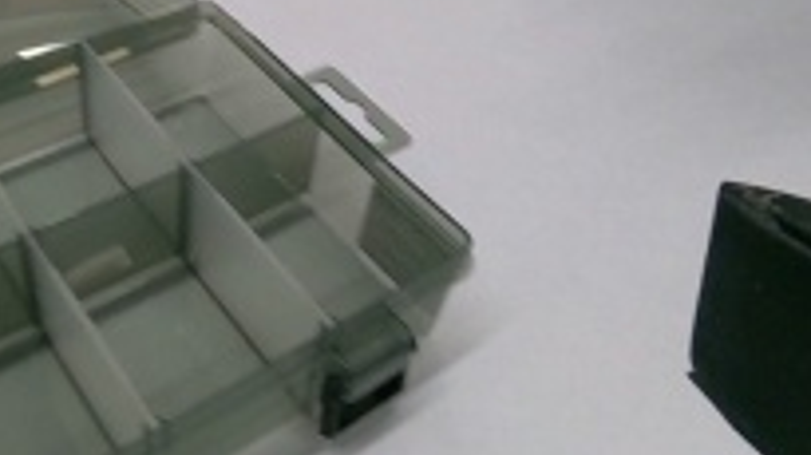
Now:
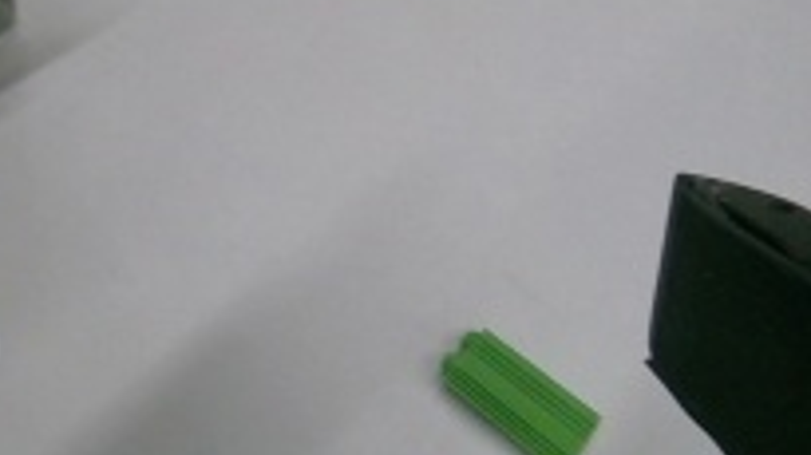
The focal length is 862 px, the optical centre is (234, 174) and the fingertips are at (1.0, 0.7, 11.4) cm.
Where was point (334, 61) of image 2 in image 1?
[663, 379]
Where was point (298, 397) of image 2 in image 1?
out of view
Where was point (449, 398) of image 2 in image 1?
out of view
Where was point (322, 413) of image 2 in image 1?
out of view
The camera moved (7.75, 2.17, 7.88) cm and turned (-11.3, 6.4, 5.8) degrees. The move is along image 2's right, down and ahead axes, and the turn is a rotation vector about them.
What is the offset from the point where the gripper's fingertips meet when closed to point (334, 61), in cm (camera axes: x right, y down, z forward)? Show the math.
In image 1: (663, 379)
Lens distortion: small
With the camera's turn undone = (663, 379) rotated by (11.3, -6.4, -5.8) degrees = (550, 164)
Parallax in x = 550 − 334 = 216 px
Pixels from centre = 550 − 234 = 316 px
Depth = (focal length × move right − pixels from centre × move ahead) ÷ parallax = (862 × 7.75 − 316 × 7.88) ÷ 216 = (6680.5 − 2490.08) ÷ 216 = 4190.42 ÷ 216 = 19.4 cm
Right of the camera = (x − centre x) × depth ÷ focal length = (334 − 234) × 19.4 ÷ 862 = 2.3 cm
Down from the camera = (y − centre y) × depth ÷ focal length = (61 − 174) × 19.4 ÷ 862 = -2.5 cm
From the fingertips = (right, down, depth) − fingertips = (2.3, -2.5, 19.4) − (1.0, 0.7, 11.4) = (1.3, -3.2, 8.0) cm
Between the fingers? no
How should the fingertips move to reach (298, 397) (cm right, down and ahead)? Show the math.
In image 1: out of view, so can't triangulate
Depth by eye ≈ 14.5 cm
Right of the camera = (x − centre x) × depth ÷ focal length = (298 − 234) × 14.5 ÷ 862 = 1.1 cm
Down from the camera = (y − centre y) × depth ÷ focal length = (397 − 174) × 14.5 ÷ 862 = 3.8 cm
From the fingertips = (right, down, depth) − fingertips = (1.1, 3.8, 14.5) − (1.0, 0.7, 11.4) = (0.1, 3.1, 3.1) cm
Between the fingers? no
